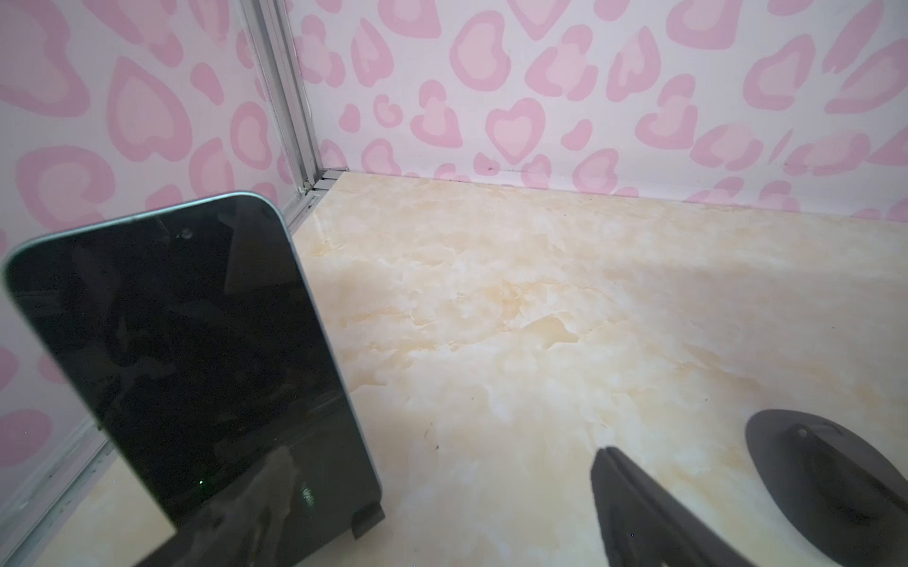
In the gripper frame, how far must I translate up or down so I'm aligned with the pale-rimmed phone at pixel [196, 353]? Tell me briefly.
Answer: 20mm up in the tool frame.
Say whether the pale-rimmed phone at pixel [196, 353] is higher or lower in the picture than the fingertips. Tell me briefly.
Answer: In the picture, the pale-rimmed phone at pixel [196, 353] appears higher than the fingertips.
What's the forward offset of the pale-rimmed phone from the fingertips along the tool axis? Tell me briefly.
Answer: I'd say 25mm.
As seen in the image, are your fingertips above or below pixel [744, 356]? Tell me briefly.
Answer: In the image, the fingertips are below pixel [744, 356].
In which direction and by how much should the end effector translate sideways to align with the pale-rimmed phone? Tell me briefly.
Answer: 81mm left, approximately.
